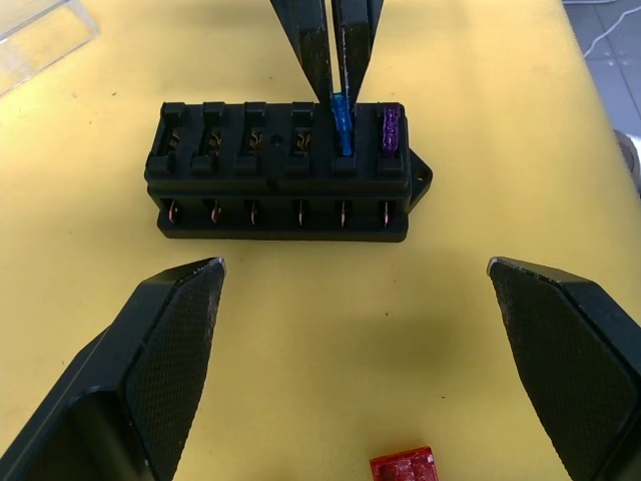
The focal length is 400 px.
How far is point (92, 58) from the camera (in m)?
0.193
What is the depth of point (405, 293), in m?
0.135
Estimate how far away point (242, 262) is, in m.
0.145
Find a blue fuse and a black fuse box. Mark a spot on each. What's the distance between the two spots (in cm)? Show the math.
Blue fuse: at (339, 102), depth ≈ 12.8 cm
Black fuse box: at (258, 170), depth ≈ 12.8 cm
Offset across the image ≈ 3.4 cm
Depth offset = 12.8 - 12.8 = 0.0 cm
Straight-line distance = √(offset across the image² + depth offset²) = √(3.4² + 0.0²) = 3.4 cm
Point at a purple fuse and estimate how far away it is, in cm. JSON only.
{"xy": [393, 110], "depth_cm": 13.2}
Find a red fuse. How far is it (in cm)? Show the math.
Position in the image: (413, 465)
Opposite edges: (370, 463), (433, 463)
Size in the image = 433 - 370 = 63 px
Actual size ≈ 1.8 cm
Depth = focal length × actual size / size in the image = 400 × 1.8 / 63 = 11.4 cm
